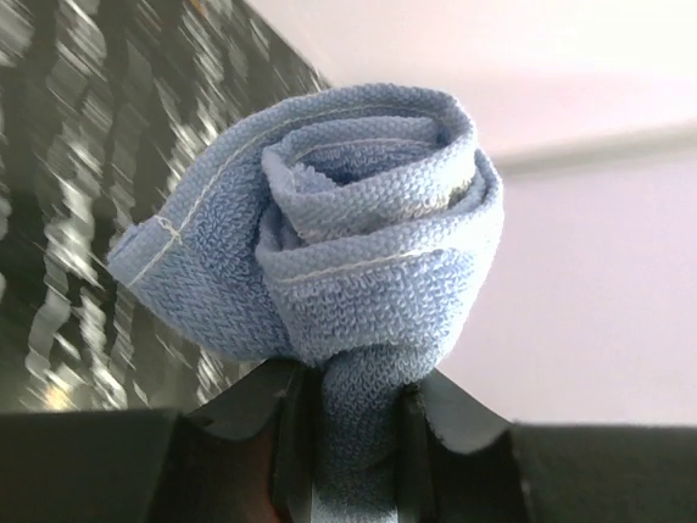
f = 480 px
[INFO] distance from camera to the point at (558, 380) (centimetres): 82.2
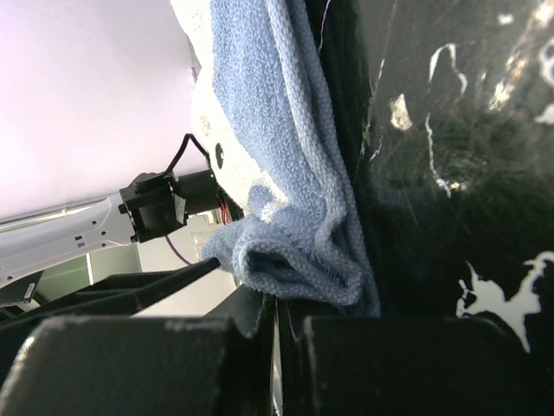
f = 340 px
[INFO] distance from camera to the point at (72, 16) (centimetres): 56.2
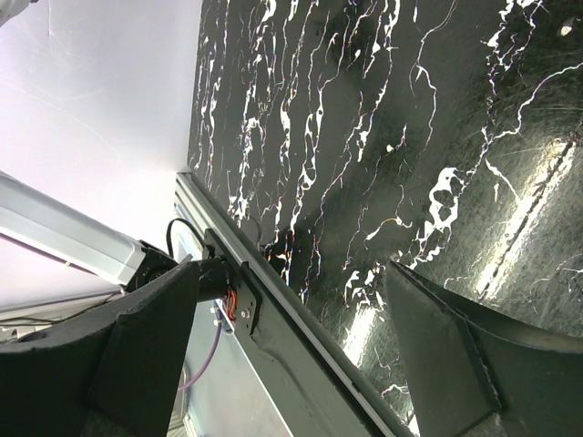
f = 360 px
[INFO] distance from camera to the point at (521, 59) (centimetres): 19.8
